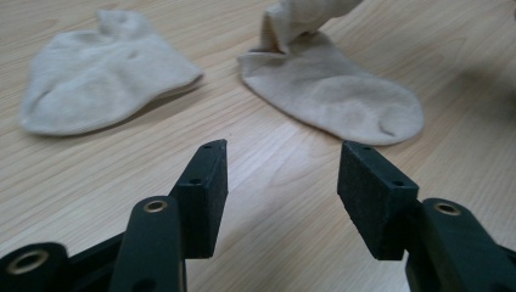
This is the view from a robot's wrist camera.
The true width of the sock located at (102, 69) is 0.090 metres.
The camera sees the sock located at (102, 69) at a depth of 0.155 metres.
